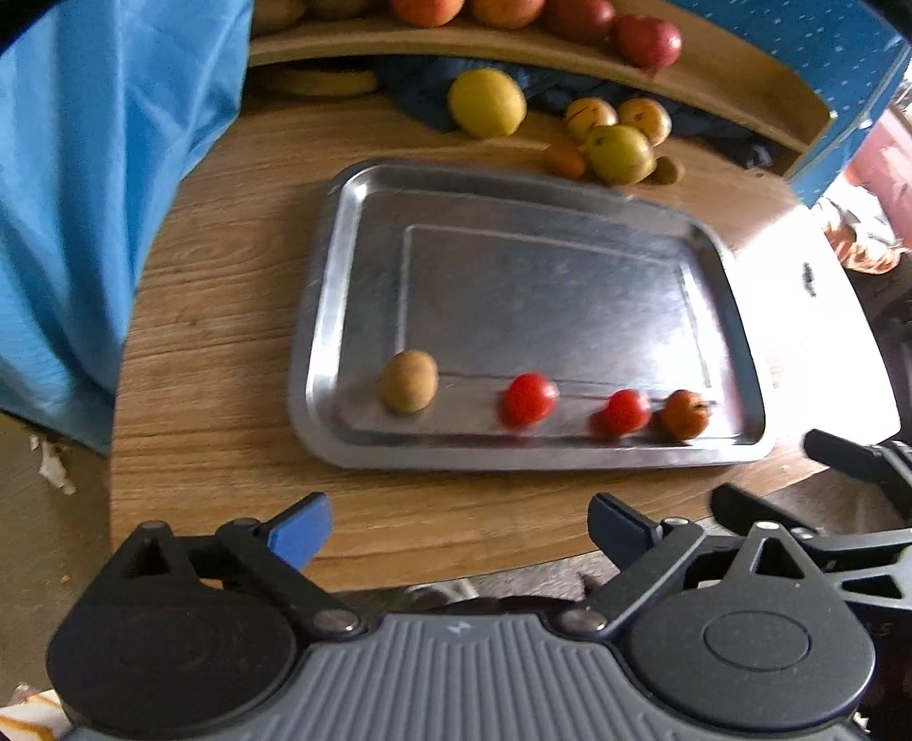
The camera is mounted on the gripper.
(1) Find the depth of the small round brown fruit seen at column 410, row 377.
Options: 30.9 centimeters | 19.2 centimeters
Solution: 19.2 centimeters
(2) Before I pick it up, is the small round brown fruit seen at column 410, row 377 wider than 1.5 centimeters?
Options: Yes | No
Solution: Yes
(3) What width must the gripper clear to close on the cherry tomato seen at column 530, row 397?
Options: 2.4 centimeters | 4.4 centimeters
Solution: 2.4 centimeters
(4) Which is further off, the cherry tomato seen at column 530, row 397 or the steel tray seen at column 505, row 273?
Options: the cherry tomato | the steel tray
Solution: the steel tray
